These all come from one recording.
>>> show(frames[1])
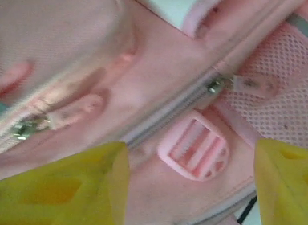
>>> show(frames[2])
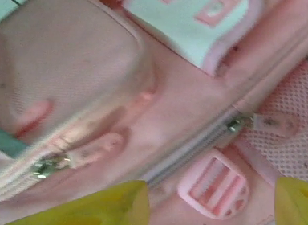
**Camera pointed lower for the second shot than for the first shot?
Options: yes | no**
no

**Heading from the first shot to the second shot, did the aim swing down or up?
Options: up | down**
up

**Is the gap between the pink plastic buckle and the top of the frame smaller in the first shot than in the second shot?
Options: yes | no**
yes

